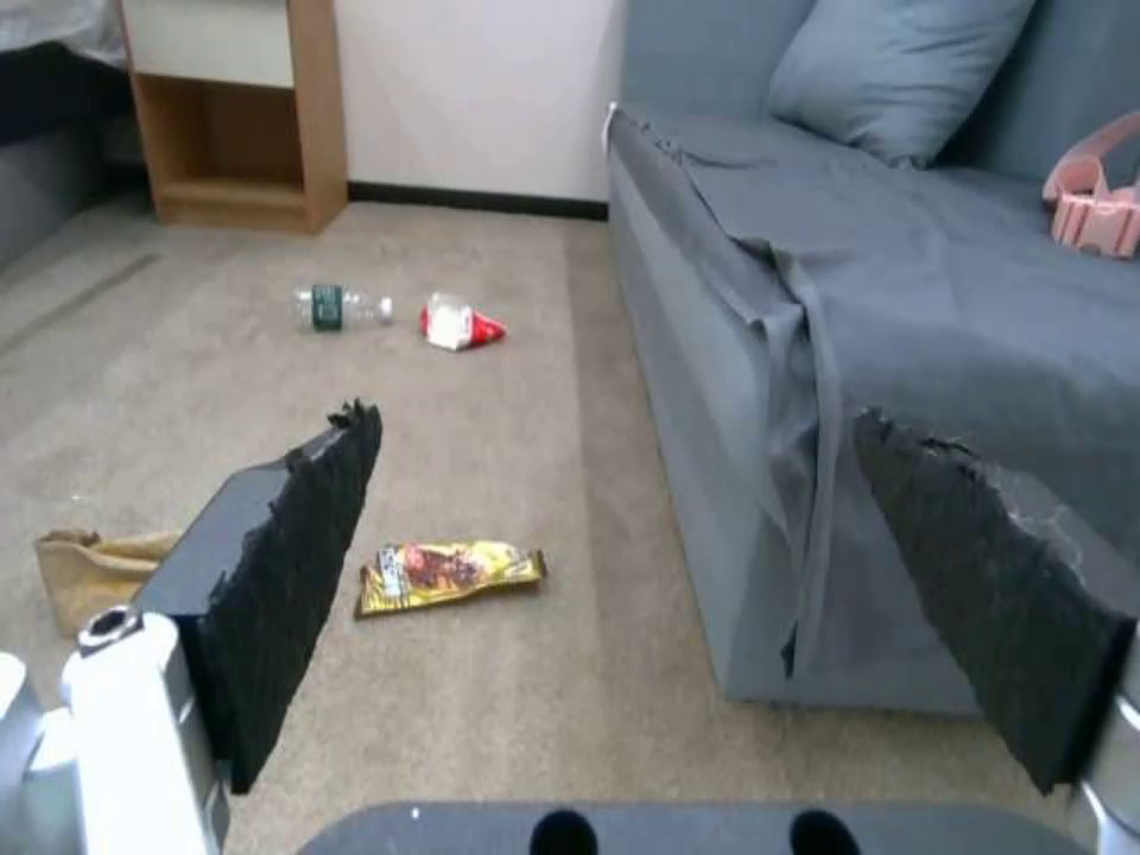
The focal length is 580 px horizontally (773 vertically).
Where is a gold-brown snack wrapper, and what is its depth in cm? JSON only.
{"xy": [410, 574], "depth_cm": 63.6}
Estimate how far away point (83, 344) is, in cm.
98.1
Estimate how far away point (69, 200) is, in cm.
139.0
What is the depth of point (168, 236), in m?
1.41
